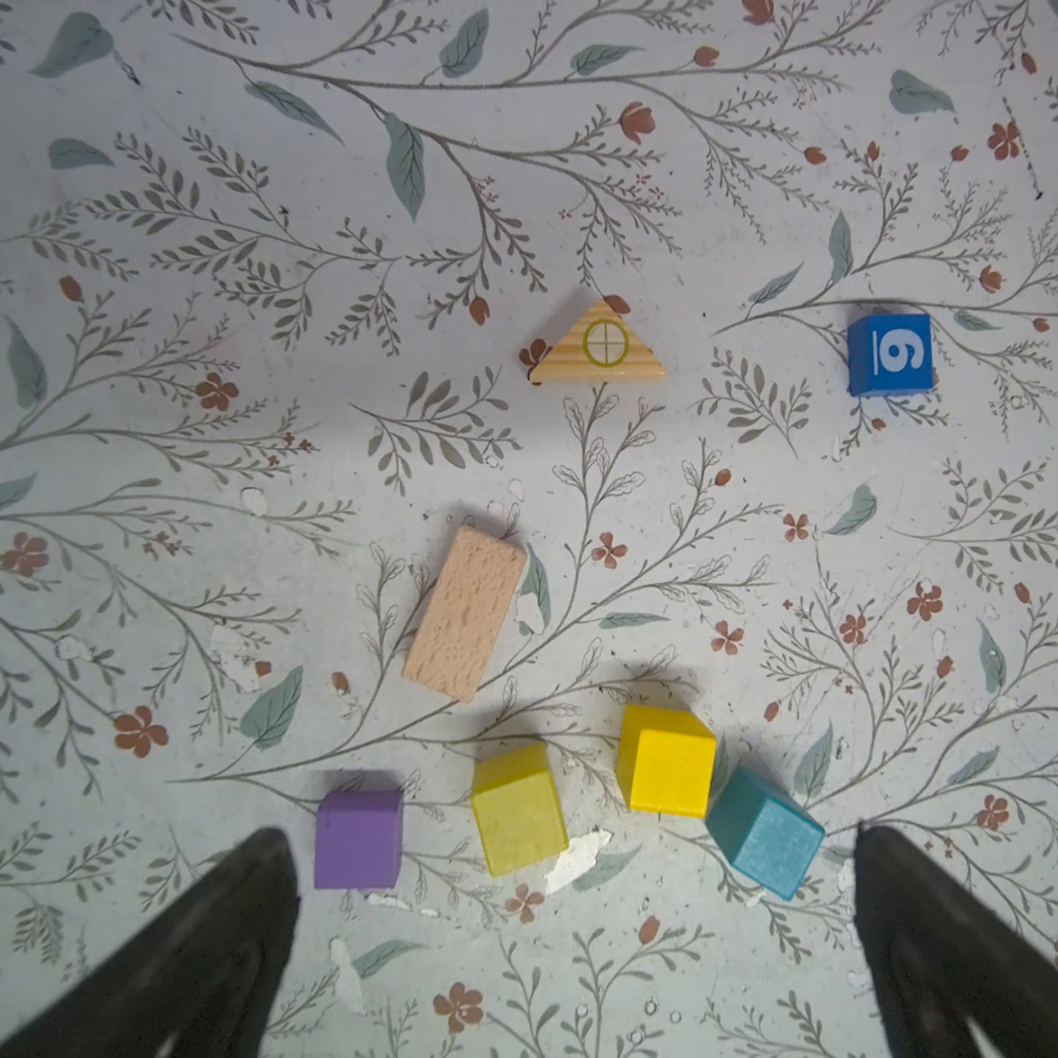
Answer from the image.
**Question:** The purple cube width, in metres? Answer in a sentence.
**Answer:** The width across the purple cube works out to 0.031 metres.

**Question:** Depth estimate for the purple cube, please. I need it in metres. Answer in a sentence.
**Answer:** From the lens, the purple cube is about 0.226 metres away.

